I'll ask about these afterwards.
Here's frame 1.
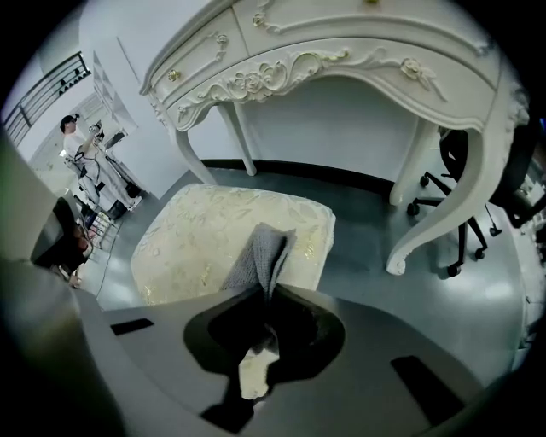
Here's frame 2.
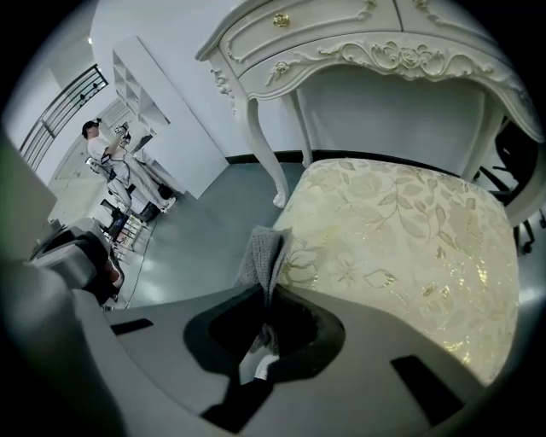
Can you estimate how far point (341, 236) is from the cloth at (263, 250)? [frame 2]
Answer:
Around 7.0 cm, point to point.
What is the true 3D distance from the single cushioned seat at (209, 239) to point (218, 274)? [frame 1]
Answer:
I'd say 4.8 cm.
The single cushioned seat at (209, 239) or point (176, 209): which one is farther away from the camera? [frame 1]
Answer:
The more distant is point (176, 209).
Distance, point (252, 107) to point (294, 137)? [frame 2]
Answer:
50.7 cm or so.
